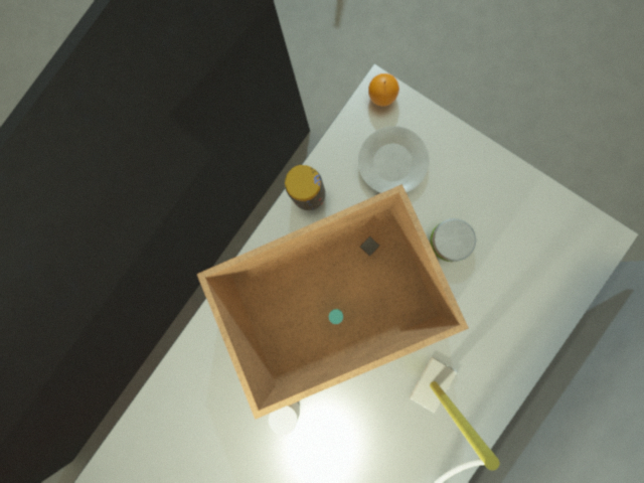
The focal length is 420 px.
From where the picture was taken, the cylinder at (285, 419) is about 0.807 meters away.
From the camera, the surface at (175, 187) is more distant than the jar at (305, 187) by 0.330 meters.
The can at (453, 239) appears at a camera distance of 0.830 meters.
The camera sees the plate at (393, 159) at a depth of 0.882 meters.
